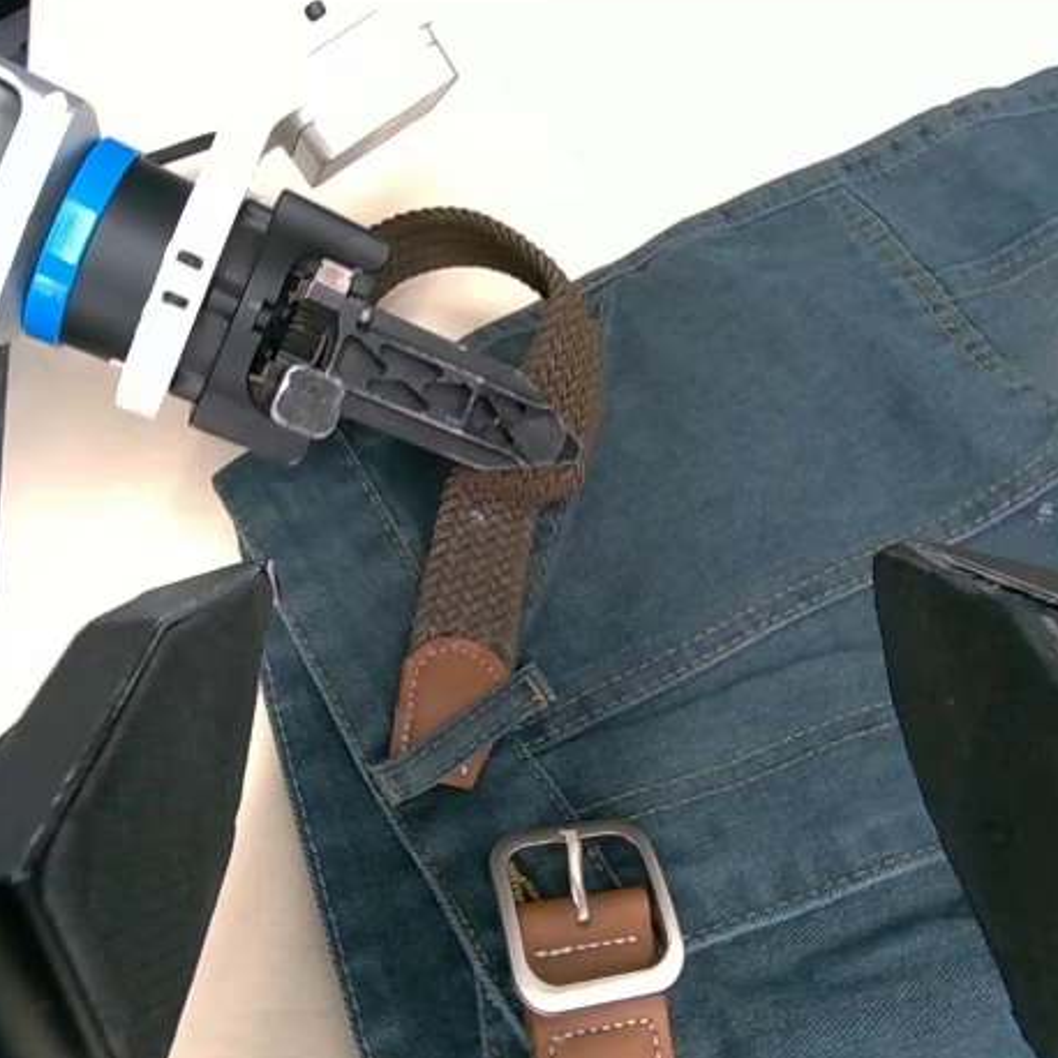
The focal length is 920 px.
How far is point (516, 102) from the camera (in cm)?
36.5
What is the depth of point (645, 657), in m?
0.253
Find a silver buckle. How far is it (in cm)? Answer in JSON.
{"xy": [544, 999], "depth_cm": 19.6}
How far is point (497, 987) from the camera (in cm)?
21.9
